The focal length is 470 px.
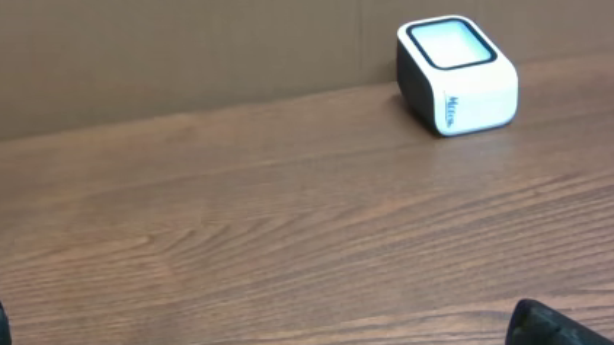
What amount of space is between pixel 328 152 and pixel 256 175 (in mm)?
81

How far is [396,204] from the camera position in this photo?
0.41 meters

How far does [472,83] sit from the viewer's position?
48.2cm

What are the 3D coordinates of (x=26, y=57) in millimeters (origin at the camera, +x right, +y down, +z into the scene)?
(-362, -148, 567)

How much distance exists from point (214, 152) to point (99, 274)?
0.650 feet

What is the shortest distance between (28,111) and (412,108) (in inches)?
19.70

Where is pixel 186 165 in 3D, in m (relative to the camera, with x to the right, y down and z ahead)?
(-0.129, -0.008, 0.494)

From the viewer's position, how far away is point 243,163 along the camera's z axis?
488mm

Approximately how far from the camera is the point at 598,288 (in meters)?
0.32

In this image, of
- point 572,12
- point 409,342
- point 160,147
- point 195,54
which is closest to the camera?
point 409,342

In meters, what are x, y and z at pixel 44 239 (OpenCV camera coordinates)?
(-0.235, 0.060, 0.399)

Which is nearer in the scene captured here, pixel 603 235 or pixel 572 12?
pixel 603 235

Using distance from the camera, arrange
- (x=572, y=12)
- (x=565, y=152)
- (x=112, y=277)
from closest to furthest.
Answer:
(x=112, y=277), (x=565, y=152), (x=572, y=12)

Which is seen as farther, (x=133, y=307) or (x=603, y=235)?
(x=603, y=235)

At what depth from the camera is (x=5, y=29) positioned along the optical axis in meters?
0.55

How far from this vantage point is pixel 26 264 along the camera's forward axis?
1.217ft

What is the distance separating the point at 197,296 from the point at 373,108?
0.34 metres

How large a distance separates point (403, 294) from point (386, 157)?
0.18 metres

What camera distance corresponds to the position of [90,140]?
0.56 metres

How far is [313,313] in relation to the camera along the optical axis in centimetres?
31.6

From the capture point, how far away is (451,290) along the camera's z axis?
12.90 inches

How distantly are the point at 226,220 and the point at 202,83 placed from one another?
10.73 inches

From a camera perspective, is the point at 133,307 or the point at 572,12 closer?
the point at 133,307
